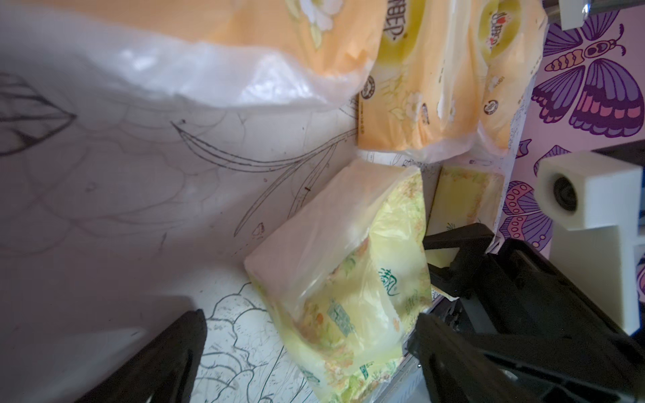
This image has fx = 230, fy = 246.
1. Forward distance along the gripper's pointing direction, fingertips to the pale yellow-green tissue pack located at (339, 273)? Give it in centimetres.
1.5 cm
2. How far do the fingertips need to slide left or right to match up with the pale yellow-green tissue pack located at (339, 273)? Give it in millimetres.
right by 12 mm
